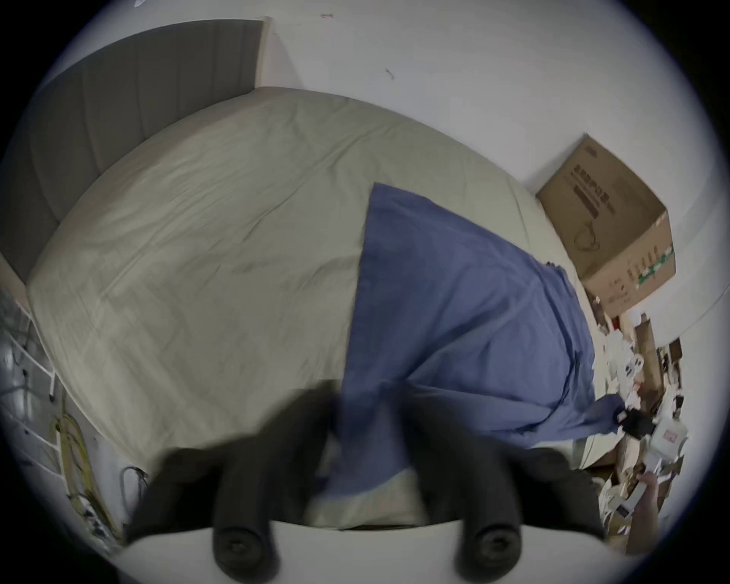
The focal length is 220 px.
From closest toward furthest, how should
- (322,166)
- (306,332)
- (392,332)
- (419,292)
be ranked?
(306,332), (392,332), (419,292), (322,166)

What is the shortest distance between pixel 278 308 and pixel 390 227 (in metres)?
0.185

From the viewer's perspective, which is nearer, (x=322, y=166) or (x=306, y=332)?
(x=306, y=332)

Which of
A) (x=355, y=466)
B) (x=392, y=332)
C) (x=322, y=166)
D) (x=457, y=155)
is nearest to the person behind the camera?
(x=355, y=466)

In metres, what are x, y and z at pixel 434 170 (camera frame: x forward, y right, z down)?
(0.460, 0.170, -0.302)

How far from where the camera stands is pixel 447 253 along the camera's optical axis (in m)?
0.301

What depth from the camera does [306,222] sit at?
255mm

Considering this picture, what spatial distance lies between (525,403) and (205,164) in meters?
0.618

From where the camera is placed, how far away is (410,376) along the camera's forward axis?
19.4 cm

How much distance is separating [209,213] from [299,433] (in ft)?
0.921

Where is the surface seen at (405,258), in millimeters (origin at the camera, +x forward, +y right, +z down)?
(270, 51, -44)

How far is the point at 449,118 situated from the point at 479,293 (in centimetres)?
90.4

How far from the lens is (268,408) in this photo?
5.85 inches

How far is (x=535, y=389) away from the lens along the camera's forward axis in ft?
0.760

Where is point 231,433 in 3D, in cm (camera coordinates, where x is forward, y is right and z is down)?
(12.8, -10.8, 11.3)

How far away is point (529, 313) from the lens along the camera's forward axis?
0.306 meters

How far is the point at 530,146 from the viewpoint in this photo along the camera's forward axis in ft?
2.205

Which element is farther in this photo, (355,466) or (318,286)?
(318,286)

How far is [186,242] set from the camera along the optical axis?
0.192 metres

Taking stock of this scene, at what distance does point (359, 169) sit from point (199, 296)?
1.088 ft

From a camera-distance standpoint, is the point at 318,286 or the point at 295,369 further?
the point at 318,286

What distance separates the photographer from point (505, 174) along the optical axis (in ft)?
2.547

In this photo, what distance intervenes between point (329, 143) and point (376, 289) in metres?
0.360
